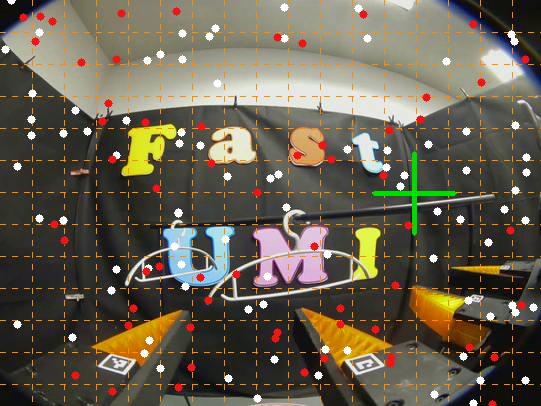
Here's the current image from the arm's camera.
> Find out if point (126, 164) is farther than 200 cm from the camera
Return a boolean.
False
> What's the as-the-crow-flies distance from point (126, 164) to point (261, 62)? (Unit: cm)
148.1
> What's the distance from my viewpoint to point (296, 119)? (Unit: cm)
120.0
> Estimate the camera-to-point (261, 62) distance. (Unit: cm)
153.4
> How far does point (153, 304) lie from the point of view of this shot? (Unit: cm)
80.5
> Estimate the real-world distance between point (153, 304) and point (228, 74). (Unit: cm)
188.8
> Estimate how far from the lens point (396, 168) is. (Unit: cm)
115.9
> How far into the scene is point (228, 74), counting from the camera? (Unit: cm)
148.3
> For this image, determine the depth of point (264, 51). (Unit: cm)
161.1
